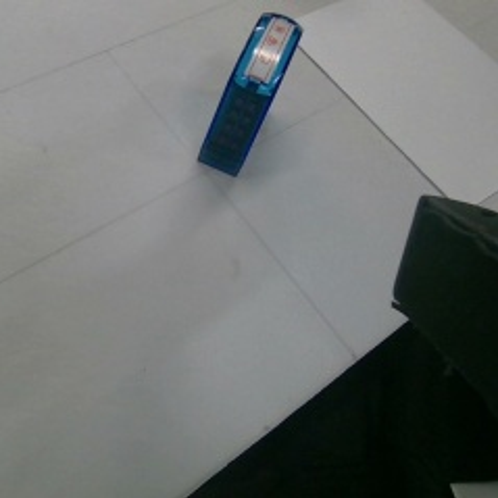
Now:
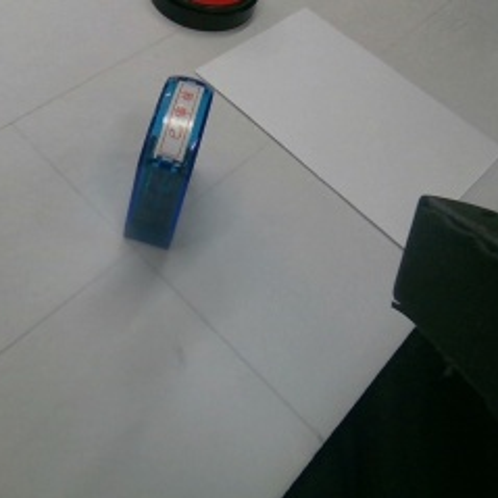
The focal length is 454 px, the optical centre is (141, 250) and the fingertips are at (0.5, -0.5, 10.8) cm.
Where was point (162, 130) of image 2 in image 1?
[252, 59]
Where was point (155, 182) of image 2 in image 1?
[236, 108]
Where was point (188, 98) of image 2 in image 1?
[280, 32]
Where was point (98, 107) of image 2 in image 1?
[187, 47]
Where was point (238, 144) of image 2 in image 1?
[312, 96]
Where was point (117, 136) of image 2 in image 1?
[201, 74]
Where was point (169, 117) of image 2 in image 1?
[260, 47]
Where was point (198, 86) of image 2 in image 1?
[290, 24]
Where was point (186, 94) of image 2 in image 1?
[278, 28]
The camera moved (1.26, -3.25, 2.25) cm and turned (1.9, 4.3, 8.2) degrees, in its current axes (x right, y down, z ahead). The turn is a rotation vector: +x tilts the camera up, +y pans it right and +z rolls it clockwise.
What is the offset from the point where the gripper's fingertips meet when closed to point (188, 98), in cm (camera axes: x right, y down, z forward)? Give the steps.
In image 1: (280, 32)
Lens distortion: small
Without the rotation = (280, 32) rotated by (-1.9, -4.3, -8.2) degrees = (212, 39)
Disparity in y = 39 − 98 = -59 px
Pixels from centre = 39 − 250 = -211 px
Depth = (focal length × move down − pixels from centre × move ahead) ÷ disparity = (454 × (-3.25) − (-211) × 2.25) ÷ (-59) = (-1475.5 − (-474.75)) ÷ (-59) = -1000.75 ÷ (-59) = 17.0 cm
Right of the camera = (x − centre x) × depth ÷ focal length = (188 − 141) × 17.0 ÷ 454 = 1.8 cm
Down from the camera = (y − centre y) × depth ÷ focal length = (98 − 250) × 17.0 ÷ 454 = -5.7 cm
Offset = (right, down, depth) − fingertips = (1.8, -5.7, 17.0) − (0.5, -0.5, 10.8) = (1.3, -5.2, 6.2) cm
Between the fingers? no
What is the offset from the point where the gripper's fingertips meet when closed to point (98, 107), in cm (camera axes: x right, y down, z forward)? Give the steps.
In image 1: (187, 47)
Lens distortion: small
Without the rotation = (187, 47) rotated by (-1.9, -4.3, -8.2) degrees = (125, 63)
Disparity in y = 63 − 107 = -44 px
Pixels from centre = 63 − 250 = -187 px
Depth = (focal length × move down − pixels from centre × move ahead) ÷ disparity = (454 × (-3.25) − (-187) × 2.25) ÷ (-44) = (-1475.5 − (-420.75)) ÷ (-44) = -1054.75 ÷ (-44) = 24.0 cm
Right of the camera = (x − centre x) × depth ÷ focal length = (98 − 141) × 24.0 ÷ 454 = -2.3 cm
Down from the camera = (y − centre y) × depth ÷ focal length = (107 − 250) × 24.0 ÷ 454 = -7.6 cm
Offset = (right, down, depth) − fingertips = (-2.3, -7.6, 24.0) − (0.5, -0.5, 10.8) = (-2.8, -7.1, 13.2) cm
Between the fingers? no
